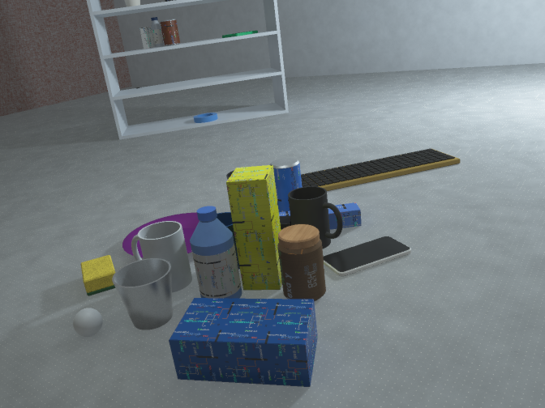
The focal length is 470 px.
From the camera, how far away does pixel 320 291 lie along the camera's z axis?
72.6 centimetres

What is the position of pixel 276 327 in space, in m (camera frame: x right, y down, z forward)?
(0.005, 0.151, 0.577)

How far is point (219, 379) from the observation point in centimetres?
58.5

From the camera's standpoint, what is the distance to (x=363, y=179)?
1.197 meters

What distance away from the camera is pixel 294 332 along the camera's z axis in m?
0.564

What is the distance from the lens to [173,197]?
128.1 cm

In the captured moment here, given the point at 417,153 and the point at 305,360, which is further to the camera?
the point at 417,153

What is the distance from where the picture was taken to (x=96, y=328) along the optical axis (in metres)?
0.696

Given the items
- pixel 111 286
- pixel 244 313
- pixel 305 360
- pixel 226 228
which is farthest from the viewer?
pixel 111 286

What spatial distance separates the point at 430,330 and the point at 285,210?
46.8cm

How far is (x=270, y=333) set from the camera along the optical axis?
1.857ft

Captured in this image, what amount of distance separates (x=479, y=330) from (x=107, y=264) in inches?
24.68

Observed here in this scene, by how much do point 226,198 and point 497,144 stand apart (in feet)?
2.599

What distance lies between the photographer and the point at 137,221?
1.140 metres

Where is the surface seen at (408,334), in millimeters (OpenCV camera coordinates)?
(180, 174, 635)

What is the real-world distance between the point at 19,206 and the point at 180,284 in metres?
0.834
